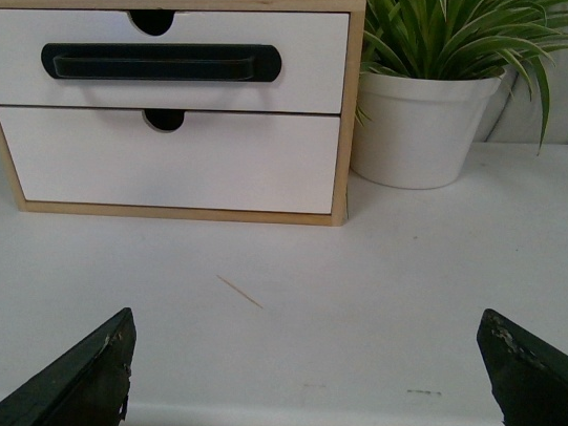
[request] Find out if pixel (106,26) is farther than 50 cm from the camera
True or false?
[reply] false
[request] Compare the depth of pixel (379,396) and the thin stick @ (240,292). Which is farther? Answer in a sentence.
[reply] The thin stick @ (240,292) is further away.
[request] When you look at this photo, can you tell me which of the two, pixel (191,161) or pixel (172,42), is positioned farther away from the camera that took it? Tell me briefly.
[reply] Pixel (191,161).
[request] Is pixel (512,346) farther from the camera than pixel (469,225)? True or false?
[reply] false
[request] In this image, is pixel (379,425) over 35 cm away from the camera? True or false?
[reply] false
